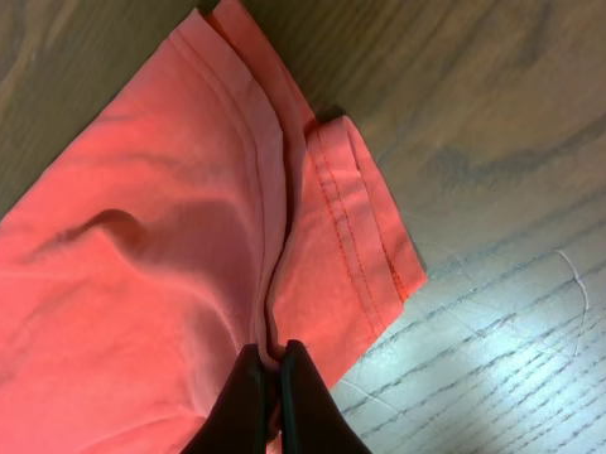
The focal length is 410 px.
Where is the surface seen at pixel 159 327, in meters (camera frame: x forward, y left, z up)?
(0.217, 0.078, -0.055)

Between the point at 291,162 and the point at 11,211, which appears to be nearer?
the point at 291,162

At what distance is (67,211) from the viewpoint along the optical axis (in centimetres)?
21.6

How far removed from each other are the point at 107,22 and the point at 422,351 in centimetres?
22.7

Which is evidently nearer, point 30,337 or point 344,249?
point 344,249

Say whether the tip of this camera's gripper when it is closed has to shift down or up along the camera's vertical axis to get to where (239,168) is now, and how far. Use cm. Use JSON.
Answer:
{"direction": "up", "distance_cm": 6.2}

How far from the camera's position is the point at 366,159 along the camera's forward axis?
0.623 ft

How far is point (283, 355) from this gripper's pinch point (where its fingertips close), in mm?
12

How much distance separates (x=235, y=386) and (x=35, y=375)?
238 millimetres

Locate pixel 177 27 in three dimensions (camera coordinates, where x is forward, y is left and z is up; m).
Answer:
(0.190, 0.060, 0.096)

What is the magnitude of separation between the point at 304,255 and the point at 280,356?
0.365 ft

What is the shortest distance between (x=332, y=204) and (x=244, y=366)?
0.393 ft

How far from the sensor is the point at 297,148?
18.6 cm

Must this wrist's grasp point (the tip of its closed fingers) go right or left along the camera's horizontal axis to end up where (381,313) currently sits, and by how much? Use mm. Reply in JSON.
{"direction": "right", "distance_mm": 45}

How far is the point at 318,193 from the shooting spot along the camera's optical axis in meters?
0.191

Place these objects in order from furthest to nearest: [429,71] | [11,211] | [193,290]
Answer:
1. [11,211]
2. [193,290]
3. [429,71]

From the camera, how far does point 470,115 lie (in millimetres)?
179

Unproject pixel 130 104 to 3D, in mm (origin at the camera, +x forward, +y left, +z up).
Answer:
(201, 87, 62)

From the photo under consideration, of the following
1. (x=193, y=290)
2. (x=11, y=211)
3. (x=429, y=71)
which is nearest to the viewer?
(x=429, y=71)

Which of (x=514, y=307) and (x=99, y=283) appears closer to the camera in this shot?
(x=514, y=307)

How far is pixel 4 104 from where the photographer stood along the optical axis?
217mm

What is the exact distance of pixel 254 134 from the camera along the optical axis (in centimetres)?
18.7

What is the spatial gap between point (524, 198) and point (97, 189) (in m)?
0.206

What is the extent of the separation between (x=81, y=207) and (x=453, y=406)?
220 mm

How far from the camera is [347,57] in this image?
18.2 centimetres

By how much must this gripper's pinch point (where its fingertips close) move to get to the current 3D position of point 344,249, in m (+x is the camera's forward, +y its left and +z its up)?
(0.101, -0.027, 0.024)

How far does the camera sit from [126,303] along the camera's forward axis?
0.716ft
